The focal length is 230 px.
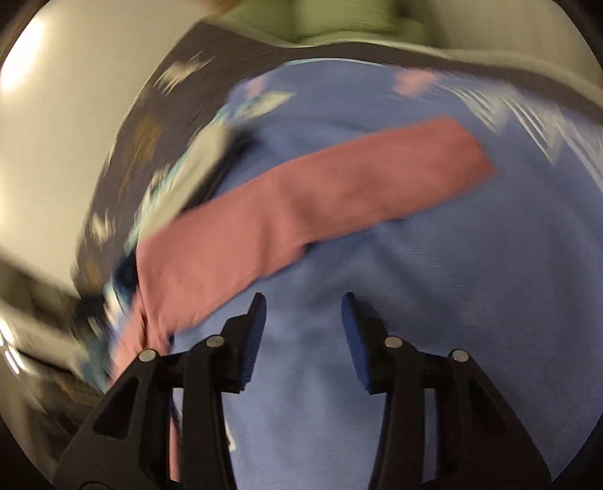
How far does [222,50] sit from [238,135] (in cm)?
86.9

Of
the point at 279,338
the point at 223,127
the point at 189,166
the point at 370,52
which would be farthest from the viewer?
the point at 370,52

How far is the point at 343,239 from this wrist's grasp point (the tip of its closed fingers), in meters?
0.045

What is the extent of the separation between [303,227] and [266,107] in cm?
27.4

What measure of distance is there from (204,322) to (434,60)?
0.457m

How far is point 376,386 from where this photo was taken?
0.063 meters

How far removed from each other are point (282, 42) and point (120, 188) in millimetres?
1034

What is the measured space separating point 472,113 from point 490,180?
0.080 m

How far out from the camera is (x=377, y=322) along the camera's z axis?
89mm

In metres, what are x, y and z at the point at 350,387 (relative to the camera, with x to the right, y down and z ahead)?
(0.023, 0.072, 0.093)

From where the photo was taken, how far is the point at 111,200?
3.031 ft

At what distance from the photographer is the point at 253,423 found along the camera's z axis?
109 mm

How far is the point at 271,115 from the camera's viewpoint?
29.5 cm

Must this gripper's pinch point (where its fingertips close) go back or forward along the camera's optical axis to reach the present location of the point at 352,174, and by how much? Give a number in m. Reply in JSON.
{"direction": "forward", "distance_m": 0.029}

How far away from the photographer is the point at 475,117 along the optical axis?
0.438ft

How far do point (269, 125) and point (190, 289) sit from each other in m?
0.222

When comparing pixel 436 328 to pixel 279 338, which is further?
pixel 279 338

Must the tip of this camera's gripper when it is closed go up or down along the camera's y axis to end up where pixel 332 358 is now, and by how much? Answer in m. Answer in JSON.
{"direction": "down", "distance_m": 0.024}

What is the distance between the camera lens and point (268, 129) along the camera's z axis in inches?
10.81

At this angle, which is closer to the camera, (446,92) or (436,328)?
(436,328)

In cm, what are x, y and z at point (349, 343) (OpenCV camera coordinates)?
(2.1, 4.6, 9.3)

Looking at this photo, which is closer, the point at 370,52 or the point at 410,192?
the point at 410,192

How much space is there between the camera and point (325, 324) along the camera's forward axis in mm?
117

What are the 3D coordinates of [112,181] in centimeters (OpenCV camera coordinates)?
(-101.2, -30.7, 89.9)

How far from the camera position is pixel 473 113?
0.446 feet

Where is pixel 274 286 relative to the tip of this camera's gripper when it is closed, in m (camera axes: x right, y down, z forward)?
(-0.019, -0.005, 0.020)

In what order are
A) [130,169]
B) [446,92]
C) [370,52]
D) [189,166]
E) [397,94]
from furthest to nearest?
[130,169]
[370,52]
[189,166]
[397,94]
[446,92]
